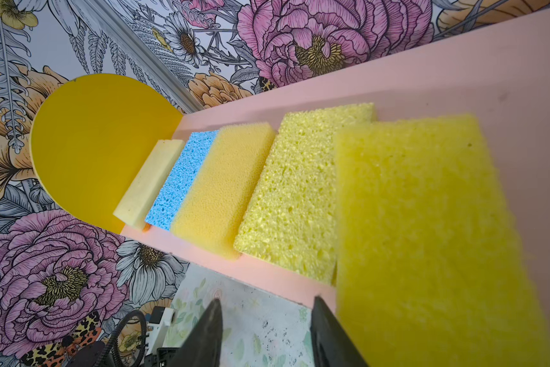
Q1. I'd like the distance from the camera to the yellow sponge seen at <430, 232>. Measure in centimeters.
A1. Roughly 9 centimetres.

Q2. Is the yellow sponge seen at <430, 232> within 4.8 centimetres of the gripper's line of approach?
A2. No.

